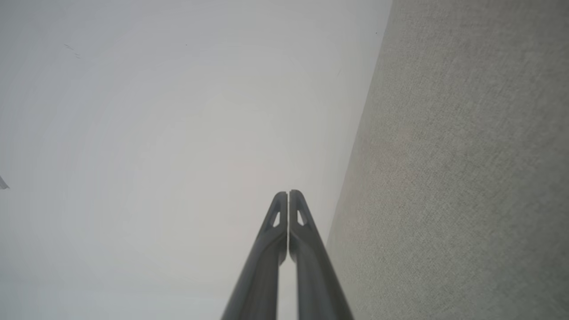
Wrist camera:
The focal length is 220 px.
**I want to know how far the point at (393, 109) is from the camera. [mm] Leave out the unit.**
262

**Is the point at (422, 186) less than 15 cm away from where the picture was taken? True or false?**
False

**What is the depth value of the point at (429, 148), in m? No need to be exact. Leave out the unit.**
0.19

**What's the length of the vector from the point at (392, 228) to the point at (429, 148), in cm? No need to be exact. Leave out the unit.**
10

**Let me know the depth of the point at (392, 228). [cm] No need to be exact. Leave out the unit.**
24

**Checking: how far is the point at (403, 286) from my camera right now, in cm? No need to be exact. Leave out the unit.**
22

